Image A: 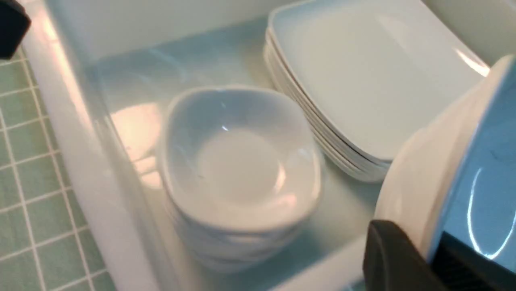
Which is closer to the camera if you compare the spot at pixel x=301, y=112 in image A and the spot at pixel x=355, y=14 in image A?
the spot at pixel x=301, y=112 in image A
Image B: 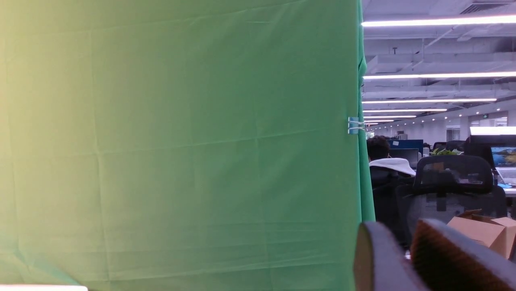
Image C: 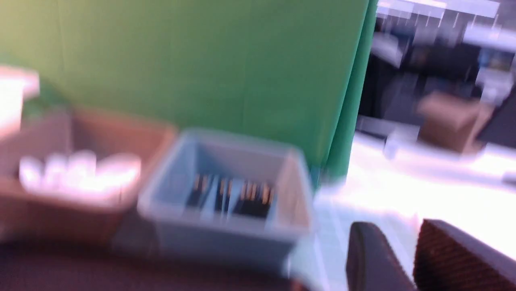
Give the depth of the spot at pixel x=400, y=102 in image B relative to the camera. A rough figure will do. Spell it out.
six thousand four hundred three millimetres
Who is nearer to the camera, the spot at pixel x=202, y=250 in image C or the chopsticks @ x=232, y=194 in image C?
the spot at pixel x=202, y=250 in image C
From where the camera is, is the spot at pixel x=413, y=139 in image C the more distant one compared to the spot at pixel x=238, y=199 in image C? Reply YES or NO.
YES
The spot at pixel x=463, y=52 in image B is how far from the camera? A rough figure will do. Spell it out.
six thousand ninety-five millimetres
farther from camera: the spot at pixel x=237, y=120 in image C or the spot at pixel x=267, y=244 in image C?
the spot at pixel x=237, y=120 in image C
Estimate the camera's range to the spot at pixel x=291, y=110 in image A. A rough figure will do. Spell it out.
three hundred twelve millimetres
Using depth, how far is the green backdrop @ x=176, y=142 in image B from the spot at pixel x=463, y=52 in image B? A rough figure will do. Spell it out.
six thousand six hundred seven millimetres
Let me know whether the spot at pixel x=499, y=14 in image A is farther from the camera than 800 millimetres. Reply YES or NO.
NO
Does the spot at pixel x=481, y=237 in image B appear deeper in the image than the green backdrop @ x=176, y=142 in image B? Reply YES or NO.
YES
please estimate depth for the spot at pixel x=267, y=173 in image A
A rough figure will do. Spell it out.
three hundred two millimetres
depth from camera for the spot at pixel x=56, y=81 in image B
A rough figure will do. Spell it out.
seven hundred six millimetres
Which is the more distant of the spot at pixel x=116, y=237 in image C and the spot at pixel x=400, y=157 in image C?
the spot at pixel x=400, y=157 in image C
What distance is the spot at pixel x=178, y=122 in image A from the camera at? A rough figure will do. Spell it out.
two hundred eighty-four millimetres
